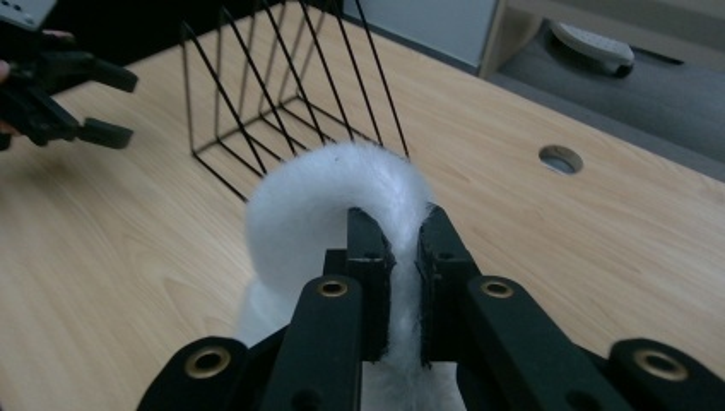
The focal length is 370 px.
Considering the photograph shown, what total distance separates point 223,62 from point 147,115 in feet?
0.466

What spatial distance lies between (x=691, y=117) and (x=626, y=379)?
73.65 inches

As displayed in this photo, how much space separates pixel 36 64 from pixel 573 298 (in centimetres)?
52.3

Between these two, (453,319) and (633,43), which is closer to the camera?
(453,319)

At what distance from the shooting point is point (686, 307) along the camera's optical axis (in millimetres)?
313

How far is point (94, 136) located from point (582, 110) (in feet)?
5.232

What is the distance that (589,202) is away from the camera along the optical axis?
1.261 ft

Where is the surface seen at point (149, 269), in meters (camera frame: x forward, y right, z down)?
(0.328, -0.188, 0.057)

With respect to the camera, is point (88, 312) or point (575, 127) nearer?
point (88, 312)

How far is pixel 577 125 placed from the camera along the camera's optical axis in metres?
0.464

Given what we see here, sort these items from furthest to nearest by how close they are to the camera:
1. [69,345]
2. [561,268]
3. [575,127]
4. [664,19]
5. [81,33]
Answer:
1. [81,33]
2. [664,19]
3. [575,127]
4. [561,268]
5. [69,345]

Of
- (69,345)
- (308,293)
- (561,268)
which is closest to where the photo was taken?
(308,293)

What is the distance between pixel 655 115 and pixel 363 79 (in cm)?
145.9

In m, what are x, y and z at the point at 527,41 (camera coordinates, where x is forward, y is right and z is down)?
(1.755, 0.786, -0.774)

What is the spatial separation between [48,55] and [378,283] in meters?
0.427

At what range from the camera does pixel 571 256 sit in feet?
1.128

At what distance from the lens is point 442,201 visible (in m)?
0.383

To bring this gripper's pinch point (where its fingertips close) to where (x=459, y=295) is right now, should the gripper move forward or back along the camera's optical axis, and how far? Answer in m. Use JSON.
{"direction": "back", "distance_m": 0.036}

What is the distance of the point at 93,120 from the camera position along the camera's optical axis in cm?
33.2

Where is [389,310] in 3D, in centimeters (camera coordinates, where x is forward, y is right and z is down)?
(8.5, 0.6, 2.4)

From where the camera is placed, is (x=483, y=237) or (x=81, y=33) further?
(x=81, y=33)

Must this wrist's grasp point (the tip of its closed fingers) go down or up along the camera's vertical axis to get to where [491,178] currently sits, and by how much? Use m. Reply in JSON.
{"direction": "up", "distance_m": 0.035}

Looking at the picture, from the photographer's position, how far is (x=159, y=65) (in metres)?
0.541

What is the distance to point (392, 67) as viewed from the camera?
21.41 inches

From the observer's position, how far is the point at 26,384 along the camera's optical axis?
10.50 inches

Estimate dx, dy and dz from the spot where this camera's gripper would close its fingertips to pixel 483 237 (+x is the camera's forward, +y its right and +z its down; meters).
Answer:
(0.244, 0.107, 0.024)

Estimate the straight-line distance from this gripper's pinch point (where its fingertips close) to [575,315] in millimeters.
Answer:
272
